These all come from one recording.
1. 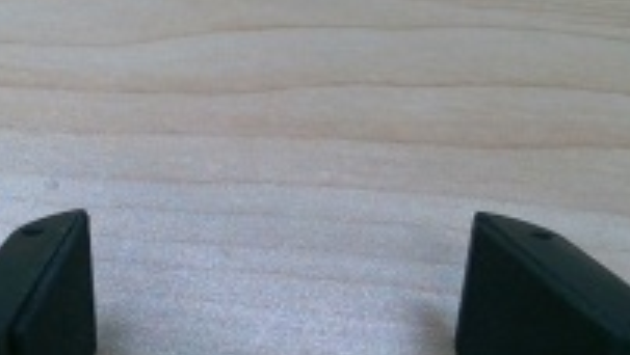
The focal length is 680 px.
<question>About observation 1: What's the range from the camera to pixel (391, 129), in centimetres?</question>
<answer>13.5 centimetres.</answer>
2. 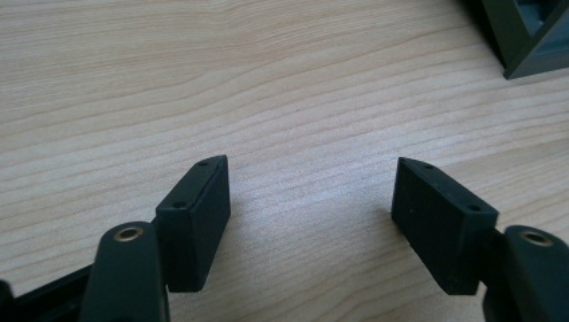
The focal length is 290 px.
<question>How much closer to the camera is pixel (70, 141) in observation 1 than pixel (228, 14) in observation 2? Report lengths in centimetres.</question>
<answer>4.3 centimetres.</answer>
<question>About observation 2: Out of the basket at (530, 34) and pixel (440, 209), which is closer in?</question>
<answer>Pixel (440, 209).</answer>
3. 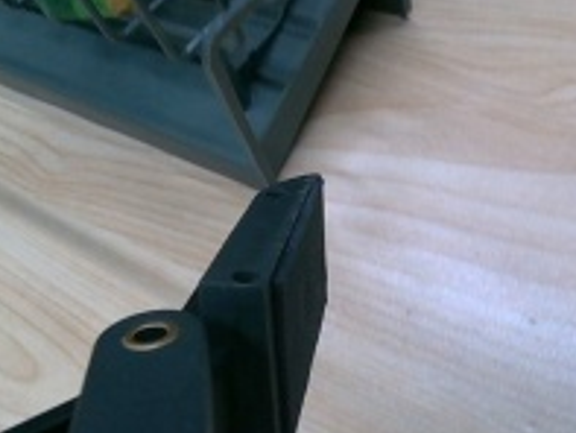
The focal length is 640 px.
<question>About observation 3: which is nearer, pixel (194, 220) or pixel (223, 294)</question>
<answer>Pixel (223, 294).</answer>
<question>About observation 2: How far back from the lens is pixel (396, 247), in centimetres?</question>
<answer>10.3 centimetres.</answer>
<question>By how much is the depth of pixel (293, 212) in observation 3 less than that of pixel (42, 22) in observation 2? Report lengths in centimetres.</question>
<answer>6.7 centimetres.</answer>
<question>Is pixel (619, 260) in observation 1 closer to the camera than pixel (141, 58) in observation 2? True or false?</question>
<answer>True.</answer>
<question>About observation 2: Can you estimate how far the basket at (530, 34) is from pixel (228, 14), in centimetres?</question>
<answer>15.0 centimetres.</answer>
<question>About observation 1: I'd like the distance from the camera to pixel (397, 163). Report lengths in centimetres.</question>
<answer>13.0 centimetres.</answer>
